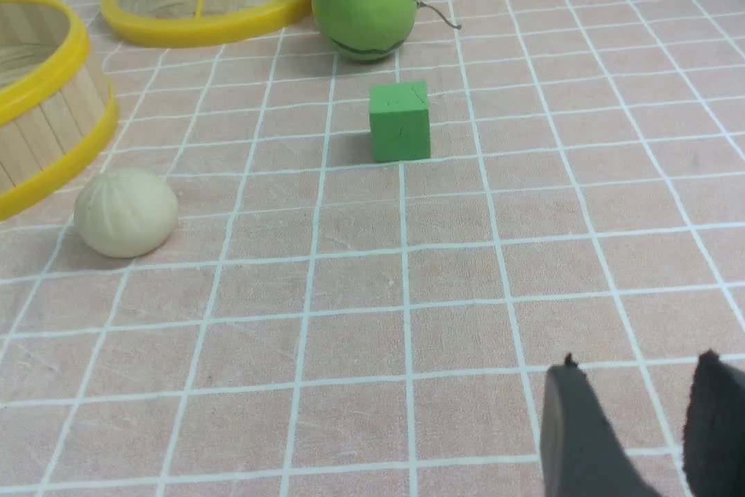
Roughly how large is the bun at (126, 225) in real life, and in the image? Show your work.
Physical span: about 4.8 cm
Edges: (126, 168), (126, 258)
Span in pixels = 258 - 168 = 90 px
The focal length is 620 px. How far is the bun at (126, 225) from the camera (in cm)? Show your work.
Distance = focal length * physical span / span in pixels = 620 * 4.8 / 90 = 33.1 cm
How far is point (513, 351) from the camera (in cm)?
27.2
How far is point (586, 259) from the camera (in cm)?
30.6
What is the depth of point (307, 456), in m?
0.245
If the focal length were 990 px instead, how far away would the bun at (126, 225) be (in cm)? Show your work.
Distance = focal length * physical span / span in pixels = 990 * 4.8 / 90 = 52.8 cm
